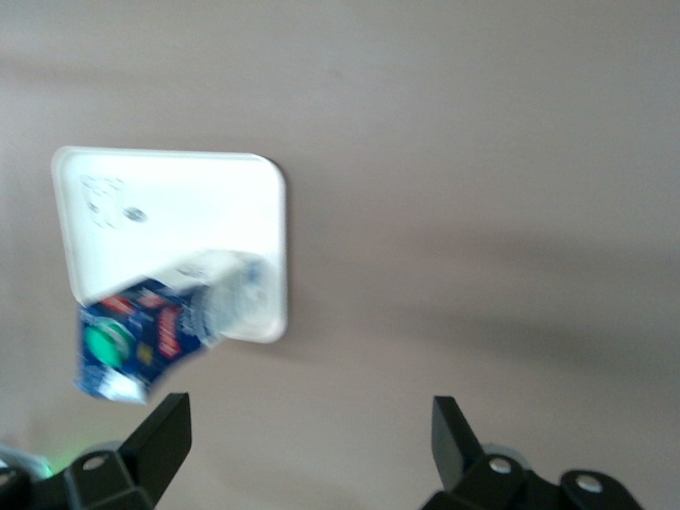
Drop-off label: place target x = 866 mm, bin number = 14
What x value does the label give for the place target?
The label gives an x value of 866 mm for the place target.
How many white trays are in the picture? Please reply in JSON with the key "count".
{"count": 1}
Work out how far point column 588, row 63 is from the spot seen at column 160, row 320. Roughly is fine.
43 cm.
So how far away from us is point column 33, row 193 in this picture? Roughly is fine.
55 cm.
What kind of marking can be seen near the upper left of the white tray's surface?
It has a faint line drawing that looks like a cartoon character.
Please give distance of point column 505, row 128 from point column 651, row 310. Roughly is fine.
22 cm.
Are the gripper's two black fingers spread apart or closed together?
The two black fingers are spread apart.
